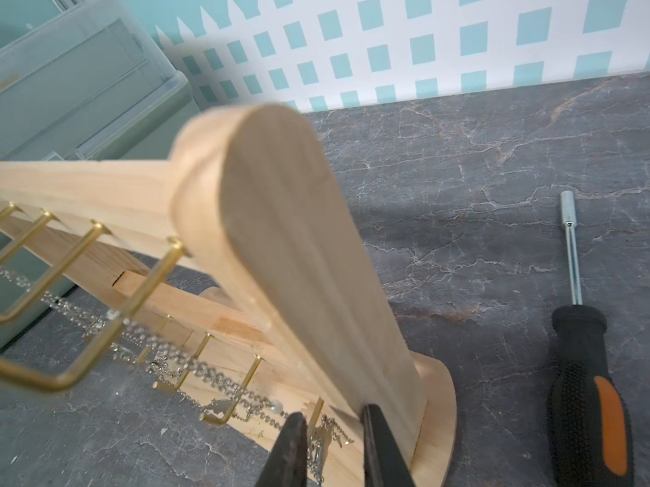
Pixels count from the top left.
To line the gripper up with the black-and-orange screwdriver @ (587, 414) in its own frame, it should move 4.6in right and 1.4in down.
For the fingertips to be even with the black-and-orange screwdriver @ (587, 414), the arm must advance 1.5in.
